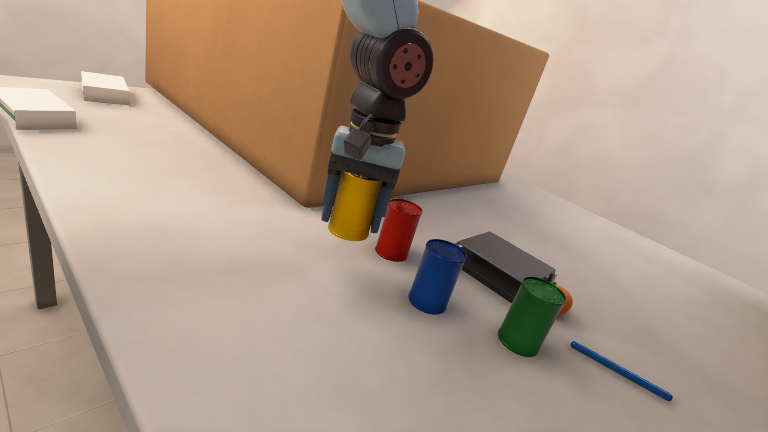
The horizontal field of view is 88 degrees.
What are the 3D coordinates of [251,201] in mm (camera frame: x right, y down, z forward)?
(-254, -28, 770)

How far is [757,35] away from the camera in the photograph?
1912 millimetres

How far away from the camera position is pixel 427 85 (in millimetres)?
877

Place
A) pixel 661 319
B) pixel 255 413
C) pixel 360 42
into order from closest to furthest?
pixel 255 413, pixel 360 42, pixel 661 319

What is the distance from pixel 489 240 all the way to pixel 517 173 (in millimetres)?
2196

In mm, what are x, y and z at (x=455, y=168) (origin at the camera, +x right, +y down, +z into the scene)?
(200, -133, 1123)

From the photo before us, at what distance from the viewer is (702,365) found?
0.660 meters

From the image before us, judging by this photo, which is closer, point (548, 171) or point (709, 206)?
point (709, 206)

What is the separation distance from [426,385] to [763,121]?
2.400 metres

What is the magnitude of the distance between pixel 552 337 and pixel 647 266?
56.0 cm

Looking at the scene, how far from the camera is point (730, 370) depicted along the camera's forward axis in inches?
26.32

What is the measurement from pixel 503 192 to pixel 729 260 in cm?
167.1

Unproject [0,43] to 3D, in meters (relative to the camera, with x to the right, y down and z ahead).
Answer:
(-1.886, -0.849, 1.971)

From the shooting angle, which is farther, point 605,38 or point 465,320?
point 605,38

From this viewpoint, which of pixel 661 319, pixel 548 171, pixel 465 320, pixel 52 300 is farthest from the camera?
pixel 548 171

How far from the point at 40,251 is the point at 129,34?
163.8 centimetres

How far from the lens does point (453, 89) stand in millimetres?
948

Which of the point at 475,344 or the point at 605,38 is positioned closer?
the point at 475,344

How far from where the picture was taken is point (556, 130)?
2.606 m

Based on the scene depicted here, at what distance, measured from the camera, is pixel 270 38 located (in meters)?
0.805

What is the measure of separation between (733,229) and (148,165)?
2602 millimetres

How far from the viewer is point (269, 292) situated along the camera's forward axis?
544 mm

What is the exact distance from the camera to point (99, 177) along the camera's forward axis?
2.305ft
